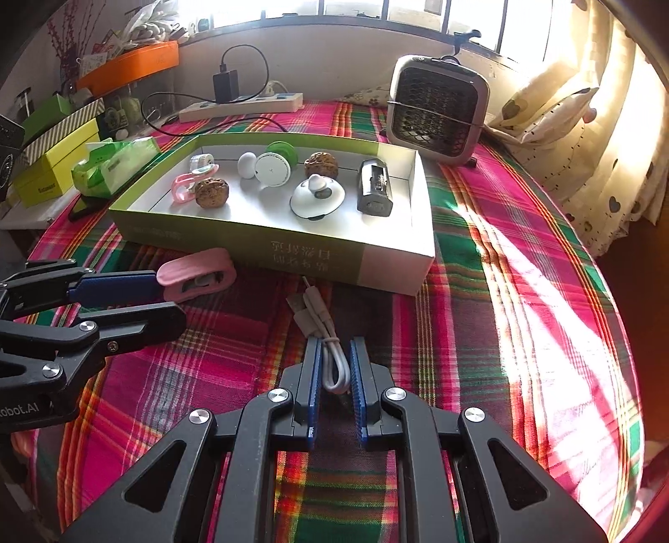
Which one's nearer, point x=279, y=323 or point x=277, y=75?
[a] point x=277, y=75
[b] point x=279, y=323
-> [b] point x=279, y=323
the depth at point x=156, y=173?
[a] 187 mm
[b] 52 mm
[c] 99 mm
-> [a] 187 mm
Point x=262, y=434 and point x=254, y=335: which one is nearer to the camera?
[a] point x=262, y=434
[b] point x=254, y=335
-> [a] point x=262, y=434
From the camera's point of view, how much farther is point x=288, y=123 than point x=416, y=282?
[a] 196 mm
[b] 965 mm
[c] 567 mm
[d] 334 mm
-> [a] 196 mm
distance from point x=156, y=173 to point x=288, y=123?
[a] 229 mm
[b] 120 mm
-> [a] 229 mm
